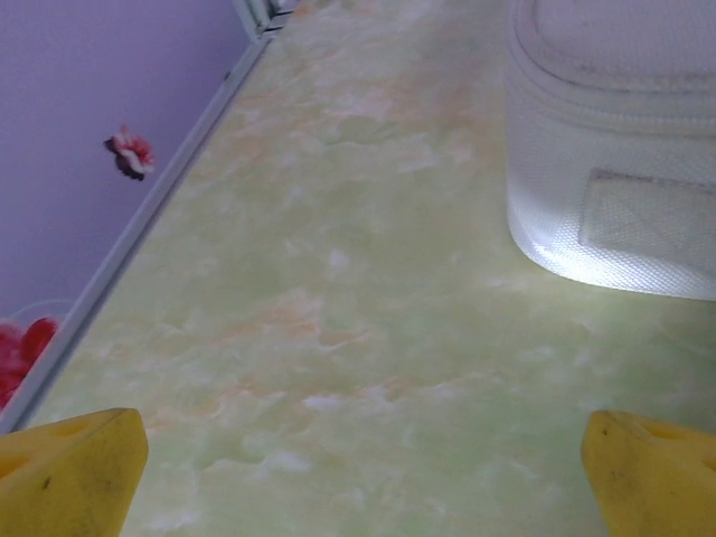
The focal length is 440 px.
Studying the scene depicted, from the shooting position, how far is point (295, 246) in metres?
0.23

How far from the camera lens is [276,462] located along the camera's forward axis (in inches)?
6.59

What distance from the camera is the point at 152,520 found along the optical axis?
6.61 inches

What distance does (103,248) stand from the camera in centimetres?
33.5

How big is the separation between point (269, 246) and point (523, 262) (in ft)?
0.42

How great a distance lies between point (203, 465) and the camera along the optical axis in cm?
17.5

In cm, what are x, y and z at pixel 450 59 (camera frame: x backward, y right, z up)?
(-28.9, 6.1, 13.8)

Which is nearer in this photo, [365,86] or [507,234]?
[507,234]

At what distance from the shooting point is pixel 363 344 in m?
0.19

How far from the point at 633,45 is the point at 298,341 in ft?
0.52

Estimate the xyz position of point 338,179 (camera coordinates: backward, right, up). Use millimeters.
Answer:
(-252, -11, 51)

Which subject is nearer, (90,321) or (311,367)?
(311,367)

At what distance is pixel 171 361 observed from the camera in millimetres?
210

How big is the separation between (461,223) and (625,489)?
0.466 feet

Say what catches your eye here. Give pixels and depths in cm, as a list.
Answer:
- white box [615, 145]: 11.6 cm

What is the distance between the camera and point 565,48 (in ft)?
0.38

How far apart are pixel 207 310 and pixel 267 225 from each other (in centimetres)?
5.8

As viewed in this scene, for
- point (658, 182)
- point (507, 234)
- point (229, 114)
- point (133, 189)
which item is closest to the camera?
point (658, 182)
